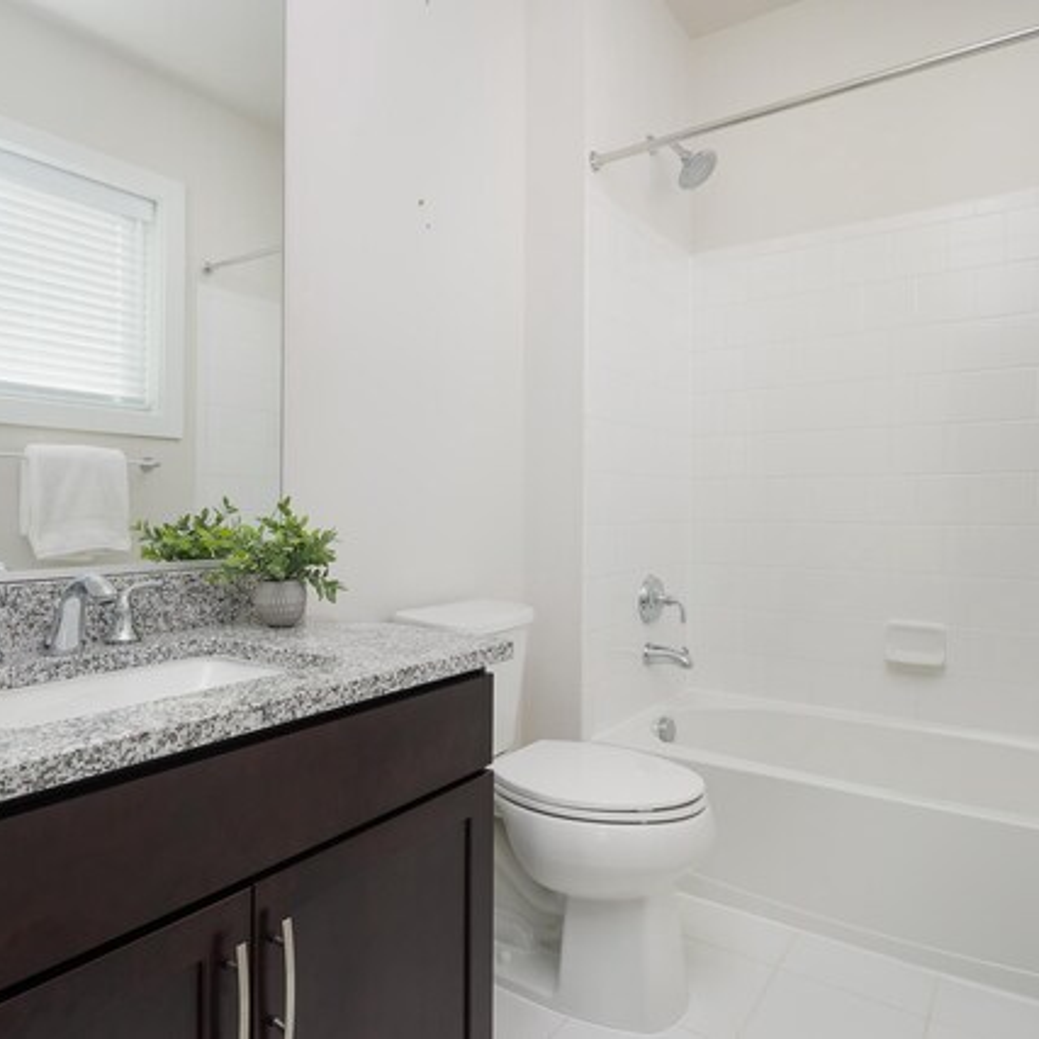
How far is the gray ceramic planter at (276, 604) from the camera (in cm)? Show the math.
Opposite edges: (251, 602), (307, 602)
Physical span ≈ 10.0 cm
Span in the image = 307 - 251 = 56 px
Focal length ≈ 770 px
Depth = focal length · physical span / span in the image = 770 · 10.0 / 56 = 137.5 cm
